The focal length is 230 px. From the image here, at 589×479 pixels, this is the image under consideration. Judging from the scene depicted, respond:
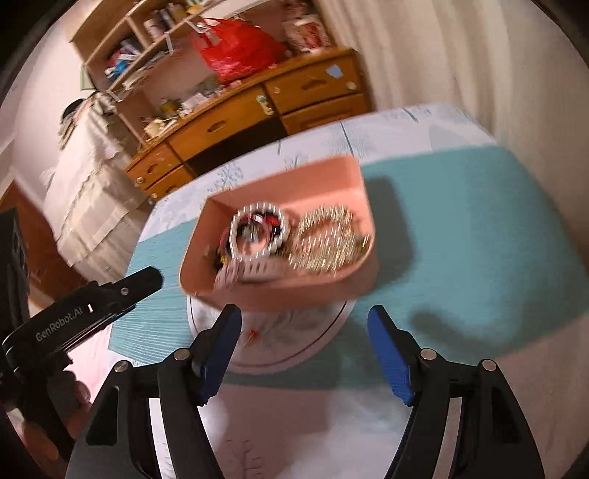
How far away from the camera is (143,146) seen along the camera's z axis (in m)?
0.95

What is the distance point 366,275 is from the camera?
13.9 centimetres

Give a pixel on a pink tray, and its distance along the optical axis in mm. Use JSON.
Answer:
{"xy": [294, 184], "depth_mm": 226}

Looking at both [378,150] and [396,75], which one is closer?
[378,150]

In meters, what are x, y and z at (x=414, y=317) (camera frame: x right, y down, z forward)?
(0.080, 0.047, 0.144)

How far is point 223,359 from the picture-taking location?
3.33 inches

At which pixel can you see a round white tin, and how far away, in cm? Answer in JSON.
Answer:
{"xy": [283, 342], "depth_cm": 17.1}

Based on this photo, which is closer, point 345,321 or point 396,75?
point 345,321

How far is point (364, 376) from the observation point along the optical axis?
0.14 m

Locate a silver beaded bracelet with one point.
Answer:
[258,236]

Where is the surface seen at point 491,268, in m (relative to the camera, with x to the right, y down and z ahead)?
(0.151, 0.013, 0.134)

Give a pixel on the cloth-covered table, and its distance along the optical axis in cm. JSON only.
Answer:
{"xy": [478, 228], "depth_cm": 15.5}

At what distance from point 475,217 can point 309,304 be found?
170 millimetres

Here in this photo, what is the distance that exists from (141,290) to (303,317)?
0.410 feet

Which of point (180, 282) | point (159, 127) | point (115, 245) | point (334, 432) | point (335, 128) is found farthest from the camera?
point (115, 245)

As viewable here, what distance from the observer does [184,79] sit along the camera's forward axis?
0.92 metres

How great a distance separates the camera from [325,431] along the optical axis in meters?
0.12

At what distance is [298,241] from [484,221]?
180mm

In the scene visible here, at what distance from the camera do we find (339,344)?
0.15 metres

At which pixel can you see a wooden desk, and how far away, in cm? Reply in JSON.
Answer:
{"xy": [258, 111], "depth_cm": 72.4}

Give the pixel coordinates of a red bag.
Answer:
(235, 48)

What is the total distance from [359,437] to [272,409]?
0.228 ft

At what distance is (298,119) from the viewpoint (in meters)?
0.76
